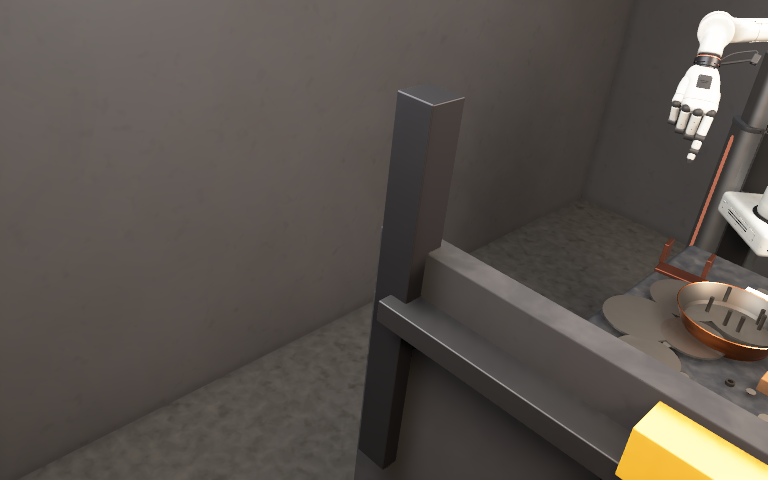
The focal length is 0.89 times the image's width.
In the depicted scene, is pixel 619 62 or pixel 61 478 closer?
pixel 61 478

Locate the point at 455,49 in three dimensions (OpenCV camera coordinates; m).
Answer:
(0.265, -0.707, 2.552)

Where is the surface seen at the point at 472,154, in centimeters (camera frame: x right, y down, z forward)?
(37.8, -36.5, 294.0)

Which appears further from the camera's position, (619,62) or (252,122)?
(619,62)

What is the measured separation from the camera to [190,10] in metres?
1.73

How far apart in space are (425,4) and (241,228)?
0.98 metres

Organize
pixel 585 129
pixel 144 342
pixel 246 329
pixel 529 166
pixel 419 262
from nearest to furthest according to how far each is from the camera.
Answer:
pixel 419 262 → pixel 144 342 → pixel 246 329 → pixel 529 166 → pixel 585 129

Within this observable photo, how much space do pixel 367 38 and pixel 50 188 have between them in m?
1.06

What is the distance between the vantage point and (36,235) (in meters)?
1.70

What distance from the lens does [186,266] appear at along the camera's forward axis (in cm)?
208.0

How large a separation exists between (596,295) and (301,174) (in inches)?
60.87

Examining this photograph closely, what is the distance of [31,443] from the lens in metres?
1.95

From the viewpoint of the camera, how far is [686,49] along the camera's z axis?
10.745 feet

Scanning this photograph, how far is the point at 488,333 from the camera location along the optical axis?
0.74 meters

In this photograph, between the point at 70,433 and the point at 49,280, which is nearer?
the point at 49,280

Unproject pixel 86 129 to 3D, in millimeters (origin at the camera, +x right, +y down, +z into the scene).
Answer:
(-723, -269, 1671)

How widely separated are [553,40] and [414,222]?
2.53 metres

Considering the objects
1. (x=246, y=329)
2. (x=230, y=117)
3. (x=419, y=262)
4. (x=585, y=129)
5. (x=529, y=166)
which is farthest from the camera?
(x=585, y=129)

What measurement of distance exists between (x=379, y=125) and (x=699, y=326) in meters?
1.29

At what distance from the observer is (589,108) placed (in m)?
3.54

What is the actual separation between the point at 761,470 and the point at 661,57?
319.3 cm

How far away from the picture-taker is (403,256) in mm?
768

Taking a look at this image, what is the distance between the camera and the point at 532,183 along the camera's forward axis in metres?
3.44
